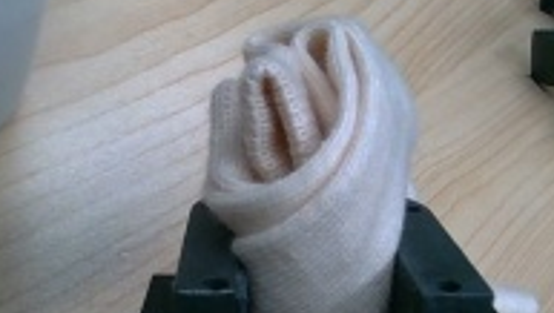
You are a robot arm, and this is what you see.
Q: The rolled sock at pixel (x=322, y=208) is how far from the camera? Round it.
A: 8 cm
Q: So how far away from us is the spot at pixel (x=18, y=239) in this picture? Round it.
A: 14 cm
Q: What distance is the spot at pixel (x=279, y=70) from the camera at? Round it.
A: 9 cm
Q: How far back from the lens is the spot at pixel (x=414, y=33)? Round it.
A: 26 cm
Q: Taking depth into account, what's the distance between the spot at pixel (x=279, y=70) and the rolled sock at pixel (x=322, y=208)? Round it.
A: 2 cm
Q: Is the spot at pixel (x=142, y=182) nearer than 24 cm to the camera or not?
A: yep
